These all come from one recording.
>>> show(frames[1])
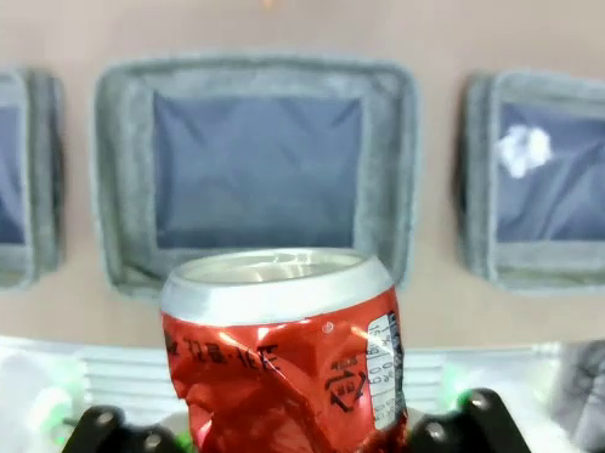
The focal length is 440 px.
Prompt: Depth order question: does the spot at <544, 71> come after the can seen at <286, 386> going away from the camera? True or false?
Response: true

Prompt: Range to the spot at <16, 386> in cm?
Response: roughly 56.6 centimeters

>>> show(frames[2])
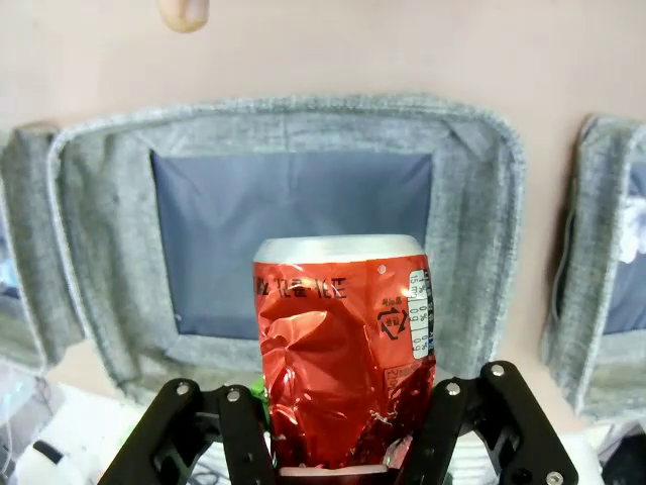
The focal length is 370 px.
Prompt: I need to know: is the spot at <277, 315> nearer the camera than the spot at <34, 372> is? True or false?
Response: true

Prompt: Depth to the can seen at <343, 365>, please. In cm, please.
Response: roughly 9.0 centimeters

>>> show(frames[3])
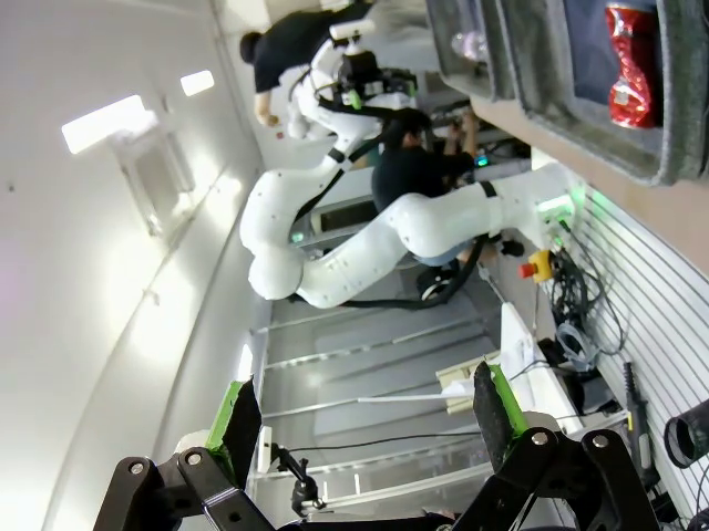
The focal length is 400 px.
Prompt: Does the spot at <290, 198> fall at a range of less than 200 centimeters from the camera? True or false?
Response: true

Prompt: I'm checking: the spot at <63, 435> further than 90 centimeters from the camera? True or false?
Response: true

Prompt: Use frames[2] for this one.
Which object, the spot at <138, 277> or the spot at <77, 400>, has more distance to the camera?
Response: the spot at <77, 400>

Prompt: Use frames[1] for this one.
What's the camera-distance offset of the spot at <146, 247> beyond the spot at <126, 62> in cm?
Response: roughly 11.2 centimeters

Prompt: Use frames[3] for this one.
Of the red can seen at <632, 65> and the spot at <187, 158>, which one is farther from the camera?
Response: the spot at <187, 158>

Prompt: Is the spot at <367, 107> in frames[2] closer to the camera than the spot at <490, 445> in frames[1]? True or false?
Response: false

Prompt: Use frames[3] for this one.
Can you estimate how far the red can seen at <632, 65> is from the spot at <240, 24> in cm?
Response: roughly 584.8 centimeters

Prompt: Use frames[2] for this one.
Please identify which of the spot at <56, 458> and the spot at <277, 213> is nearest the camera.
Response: the spot at <277, 213>

